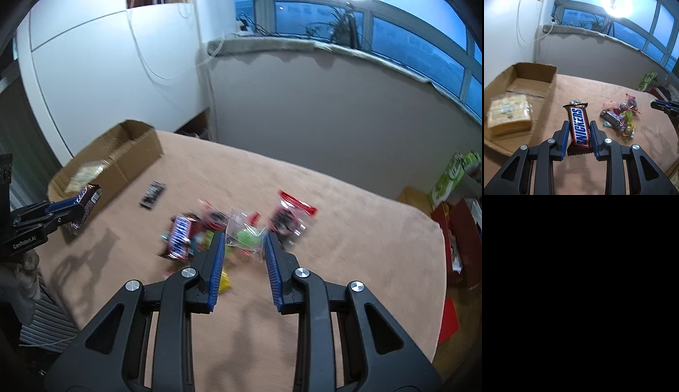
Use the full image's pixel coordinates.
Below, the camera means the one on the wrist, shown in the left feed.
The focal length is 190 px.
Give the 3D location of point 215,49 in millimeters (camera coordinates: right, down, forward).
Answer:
(-109, -559, 573)

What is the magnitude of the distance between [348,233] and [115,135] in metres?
0.533

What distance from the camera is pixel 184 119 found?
713mm

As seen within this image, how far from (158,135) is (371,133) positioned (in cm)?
68.7

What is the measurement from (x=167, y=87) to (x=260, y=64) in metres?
0.351

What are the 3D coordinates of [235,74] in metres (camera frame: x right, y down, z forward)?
(-0.029, -0.467, 0.640)

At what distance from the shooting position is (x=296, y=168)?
0.304 meters

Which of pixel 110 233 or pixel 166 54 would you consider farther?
pixel 166 54

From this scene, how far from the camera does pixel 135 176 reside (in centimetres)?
31.3

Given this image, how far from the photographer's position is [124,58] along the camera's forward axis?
359mm

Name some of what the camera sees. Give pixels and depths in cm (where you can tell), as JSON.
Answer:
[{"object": "small black packet", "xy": [153, 194], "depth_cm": 27.5}, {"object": "clear wrapper", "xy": [248, 238]}, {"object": "green carton", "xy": [452, 178]}]

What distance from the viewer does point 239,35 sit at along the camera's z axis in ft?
2.271

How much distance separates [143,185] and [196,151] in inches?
4.78

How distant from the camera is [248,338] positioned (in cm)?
14.5

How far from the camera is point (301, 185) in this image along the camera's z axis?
0.278 meters

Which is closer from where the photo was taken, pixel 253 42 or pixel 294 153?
pixel 253 42

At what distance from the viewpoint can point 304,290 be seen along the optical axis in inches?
2.61

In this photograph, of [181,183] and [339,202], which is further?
[181,183]
